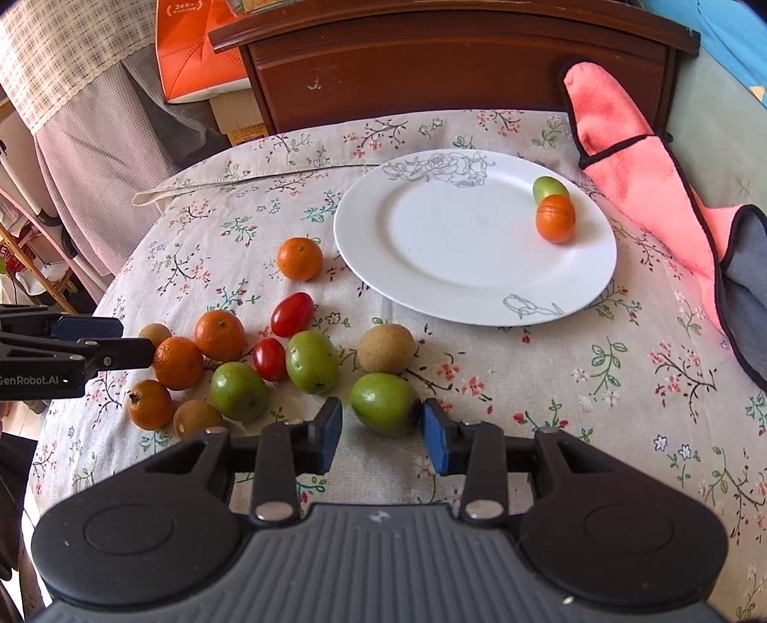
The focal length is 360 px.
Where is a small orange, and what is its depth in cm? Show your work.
Pixel: (299, 256)
Edges: (276, 258), (322, 260)
Size in pixels = sqrt((322 - 276)**2 + (260 - 258)**2) = 46 px
Physical size ~ 3.1 cm
Distance = focal length * physical size / size in pixels = 360 * 3.1 / 46 = 24.3 cm
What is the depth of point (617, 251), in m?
0.221
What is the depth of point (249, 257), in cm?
26.6
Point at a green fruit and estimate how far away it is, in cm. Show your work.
Pixel: (312, 366)
Edges: (312, 330), (312, 393)
Size in pixels = 393 - 330 = 63 px
Physical size ~ 3.2 cm
Distance = focal length * physical size / size in pixels = 360 * 3.2 / 63 = 18.3 cm
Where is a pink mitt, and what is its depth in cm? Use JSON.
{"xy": [629, 163], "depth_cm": 23.8}
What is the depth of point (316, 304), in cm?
22.5
